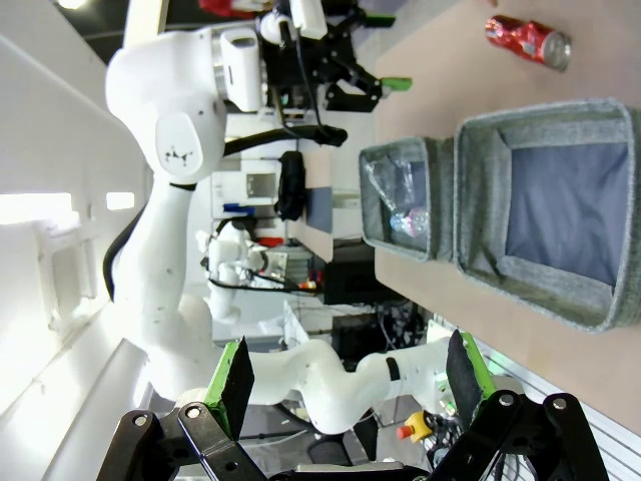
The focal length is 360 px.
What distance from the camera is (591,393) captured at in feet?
1.090

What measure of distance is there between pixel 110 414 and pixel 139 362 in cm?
110.8

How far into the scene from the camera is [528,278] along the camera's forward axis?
44.5cm

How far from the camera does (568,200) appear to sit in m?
0.375

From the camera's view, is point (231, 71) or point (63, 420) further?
point (63, 420)

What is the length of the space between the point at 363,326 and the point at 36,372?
2.519 m

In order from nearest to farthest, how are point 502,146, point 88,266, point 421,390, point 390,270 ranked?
point 502,146 < point 421,390 < point 390,270 < point 88,266

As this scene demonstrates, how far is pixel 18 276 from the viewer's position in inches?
67.38

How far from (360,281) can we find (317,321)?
1307 mm

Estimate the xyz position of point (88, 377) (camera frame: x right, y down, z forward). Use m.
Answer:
(-1.929, 1.084, 2.538)

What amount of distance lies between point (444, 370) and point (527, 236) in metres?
0.452

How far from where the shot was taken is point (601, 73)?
0.966 ft

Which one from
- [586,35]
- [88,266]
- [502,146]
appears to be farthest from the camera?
[88,266]

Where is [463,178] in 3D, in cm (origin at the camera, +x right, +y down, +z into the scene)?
(20.6, -9.8, 49.0)

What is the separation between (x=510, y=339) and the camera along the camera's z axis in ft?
1.613

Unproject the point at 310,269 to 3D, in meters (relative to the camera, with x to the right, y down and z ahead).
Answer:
(-0.046, 0.131, 2.306)

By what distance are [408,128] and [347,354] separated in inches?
99.20

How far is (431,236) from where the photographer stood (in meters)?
0.595

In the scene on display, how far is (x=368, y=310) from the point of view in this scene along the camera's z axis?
317.6 cm

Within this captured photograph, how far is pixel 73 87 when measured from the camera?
2.300 meters

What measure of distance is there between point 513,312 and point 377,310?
2613 mm

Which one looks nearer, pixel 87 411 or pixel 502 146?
pixel 502 146

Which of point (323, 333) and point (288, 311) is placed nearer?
point (288, 311)
